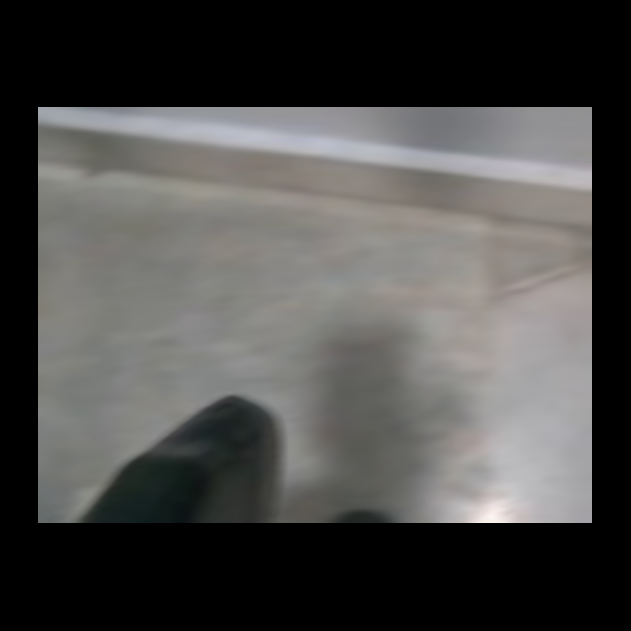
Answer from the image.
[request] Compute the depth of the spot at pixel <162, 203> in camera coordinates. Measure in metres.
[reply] 0.739
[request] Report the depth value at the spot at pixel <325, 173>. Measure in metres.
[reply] 0.657
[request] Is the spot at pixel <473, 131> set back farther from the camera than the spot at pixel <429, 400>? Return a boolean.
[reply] False
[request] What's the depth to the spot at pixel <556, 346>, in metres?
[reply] 0.645
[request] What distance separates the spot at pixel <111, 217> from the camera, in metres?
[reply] 0.747
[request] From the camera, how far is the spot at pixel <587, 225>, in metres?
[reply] 0.653
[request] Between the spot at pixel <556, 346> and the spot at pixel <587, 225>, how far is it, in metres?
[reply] 0.112
